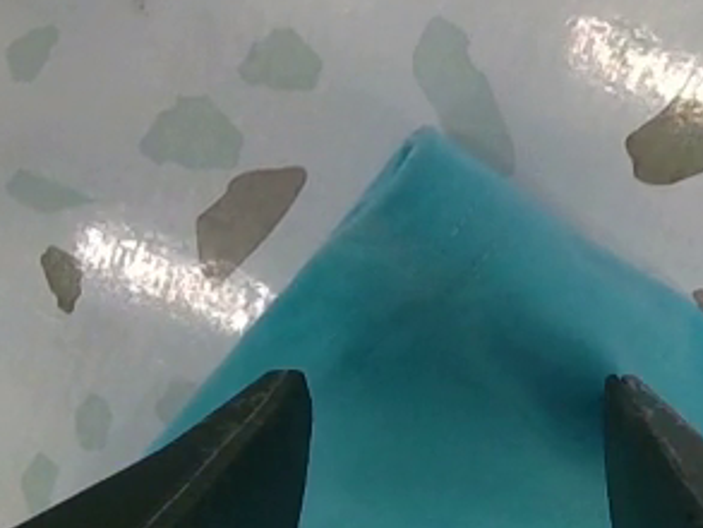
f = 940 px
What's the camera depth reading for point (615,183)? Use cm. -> 16.5 cm
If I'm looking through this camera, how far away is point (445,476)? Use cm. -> 18.0 cm
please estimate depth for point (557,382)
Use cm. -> 17.0 cm
